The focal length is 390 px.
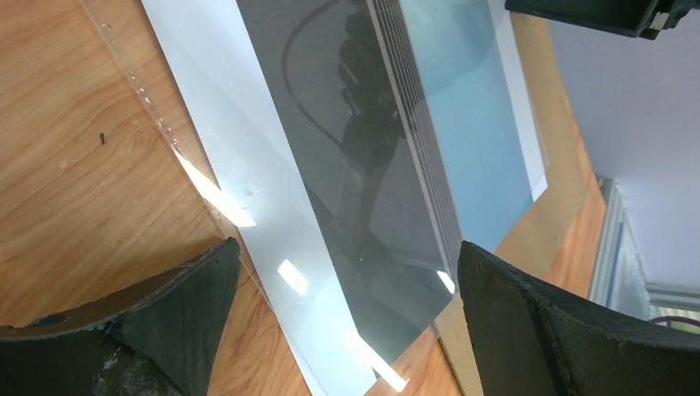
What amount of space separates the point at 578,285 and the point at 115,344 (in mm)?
483

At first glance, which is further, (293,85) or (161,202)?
(293,85)

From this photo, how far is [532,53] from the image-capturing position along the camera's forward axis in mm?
355

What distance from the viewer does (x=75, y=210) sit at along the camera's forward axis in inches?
4.61

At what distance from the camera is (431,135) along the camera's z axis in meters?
0.241

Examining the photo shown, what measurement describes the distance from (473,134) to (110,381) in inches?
10.17

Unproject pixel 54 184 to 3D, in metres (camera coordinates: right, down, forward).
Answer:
(-0.088, -0.004, 0.114)

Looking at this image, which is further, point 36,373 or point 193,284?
point 193,284

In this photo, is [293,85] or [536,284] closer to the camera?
[536,284]

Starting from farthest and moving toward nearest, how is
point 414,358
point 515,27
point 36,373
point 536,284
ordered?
point 515,27 → point 414,358 → point 536,284 → point 36,373

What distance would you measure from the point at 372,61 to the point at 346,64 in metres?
0.020

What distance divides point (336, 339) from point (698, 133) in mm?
528

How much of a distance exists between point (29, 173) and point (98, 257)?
0.031 m

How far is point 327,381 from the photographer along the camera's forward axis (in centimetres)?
18.0

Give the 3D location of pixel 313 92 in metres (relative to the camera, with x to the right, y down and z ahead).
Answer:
(-0.017, -0.048, 0.178)

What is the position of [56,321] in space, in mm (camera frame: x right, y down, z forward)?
(-56, 24, 73)

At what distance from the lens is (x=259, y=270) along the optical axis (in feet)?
0.518

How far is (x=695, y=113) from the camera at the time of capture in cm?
44.6

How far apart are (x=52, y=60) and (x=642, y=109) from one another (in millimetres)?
576

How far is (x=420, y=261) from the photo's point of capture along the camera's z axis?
22.9 centimetres

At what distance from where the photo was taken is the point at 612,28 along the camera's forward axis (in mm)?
235

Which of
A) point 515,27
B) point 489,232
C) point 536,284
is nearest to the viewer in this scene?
point 536,284

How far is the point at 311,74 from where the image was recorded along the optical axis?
0.177 meters
